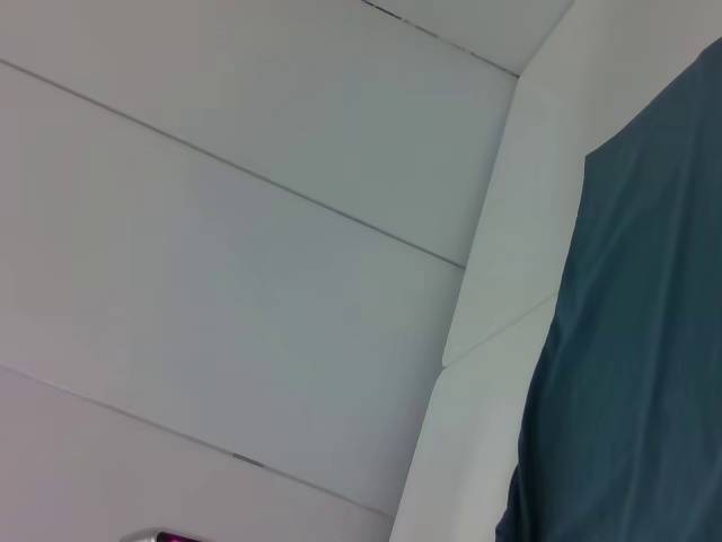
Prompt: Give the depth of the cloth at (632, 372) relative to the camera. Use cm.
Response: 49.9cm

Prompt: In this picture, how far from the camera is the point at (496, 129) (cm)?
Response: 121.0cm

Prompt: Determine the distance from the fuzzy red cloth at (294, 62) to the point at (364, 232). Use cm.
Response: No fuzzy red cloth in this image

Prompt: Compute the norm of the vector from the point at (341, 323) to the point at (156, 300). Use cm.
Response: 27.0cm

